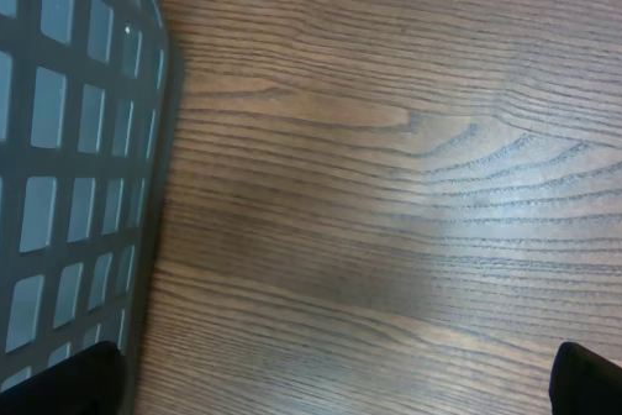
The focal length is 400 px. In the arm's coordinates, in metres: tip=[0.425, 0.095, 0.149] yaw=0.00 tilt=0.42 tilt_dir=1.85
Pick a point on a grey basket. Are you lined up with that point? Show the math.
Grey basket: at (37, 185)
Spot straight below the gripper: (362, 265)
Error right in the picture ≈ -0.108 m
Error up in the picture ≈ 0.043 m
Picture right, in the arm's axes = (cos(yaw), sin(yaw)) = (cos(0.00), sin(0.00)) = (1.000, 0.000)
Picture up, in the arm's axes = (-sin(yaw), cos(yaw)) = (0.000, 1.000)
Move = error right × picture right + error up × picture up = -0.108 × (1.000, 0.000) + 0.043 × (0.000, 1.000) = (-0.108, 0.043) m
New position = tip + move = (0.425, 0.095) + (-0.108, 0.043) = (0.317, 0.138) m
Distance to move = √((-0.108)² + 0.043²) = 0.116 m
Lined up (within 0.02 m)? 0.116 ≥ 0.02, so no
